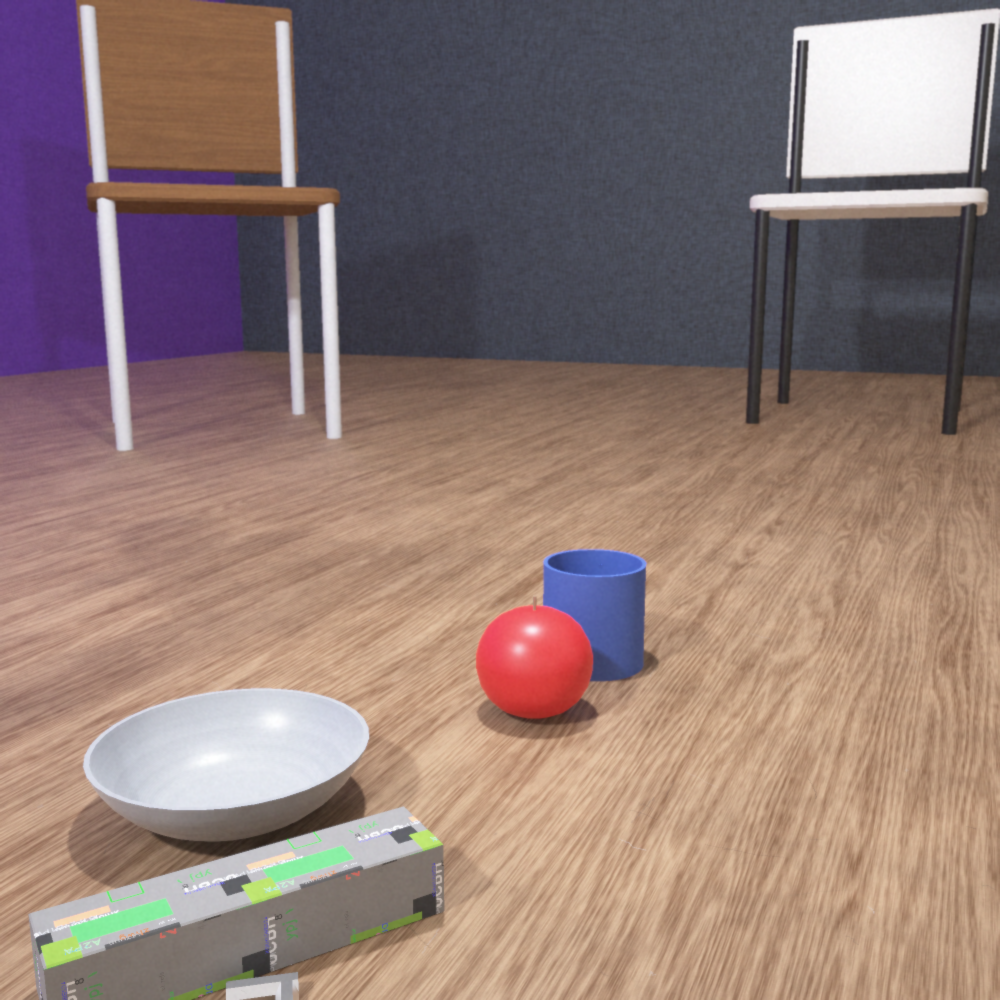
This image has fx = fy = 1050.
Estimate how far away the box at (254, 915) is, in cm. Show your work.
Physical span ≈ 18.2 cm
Edges: (35, 978), (443, 861)
Apparent span = √((443 - 35)² + (978 - 861)²) = 424 px
Distance = focal length · physical span / apparent span = 1050 · 18.2 / 424 = 45.1 cm
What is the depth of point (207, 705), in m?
0.675
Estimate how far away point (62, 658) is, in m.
0.857
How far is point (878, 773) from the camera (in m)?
0.658
